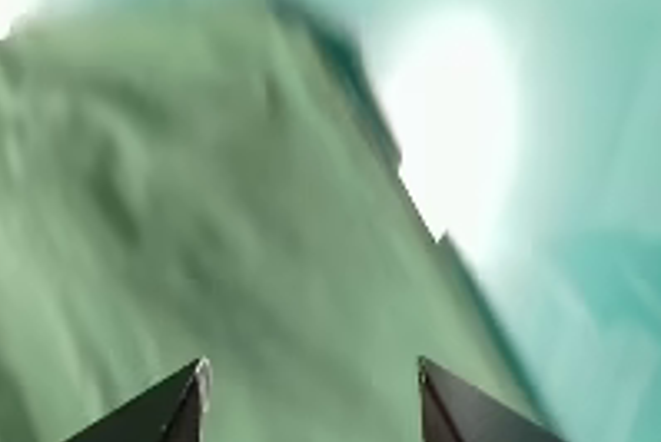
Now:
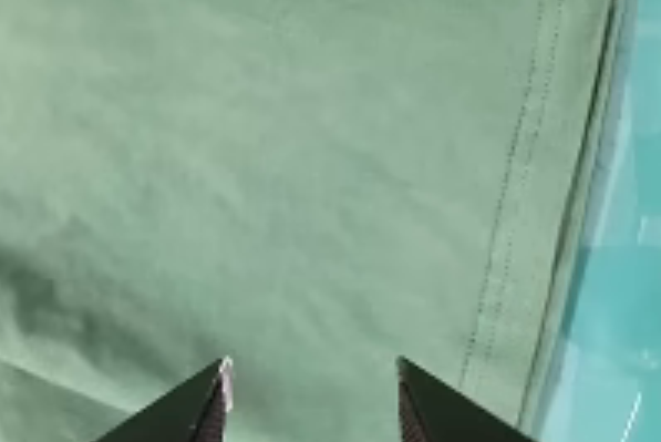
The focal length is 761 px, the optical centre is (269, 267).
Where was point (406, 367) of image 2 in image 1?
on the gripper
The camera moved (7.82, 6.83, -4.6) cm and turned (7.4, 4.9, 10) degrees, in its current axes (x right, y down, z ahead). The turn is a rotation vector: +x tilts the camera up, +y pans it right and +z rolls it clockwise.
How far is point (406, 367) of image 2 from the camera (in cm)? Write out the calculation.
In image 1: it moves with the camera, so can't triangulate
Estimated depth ≈ 16.0 cm
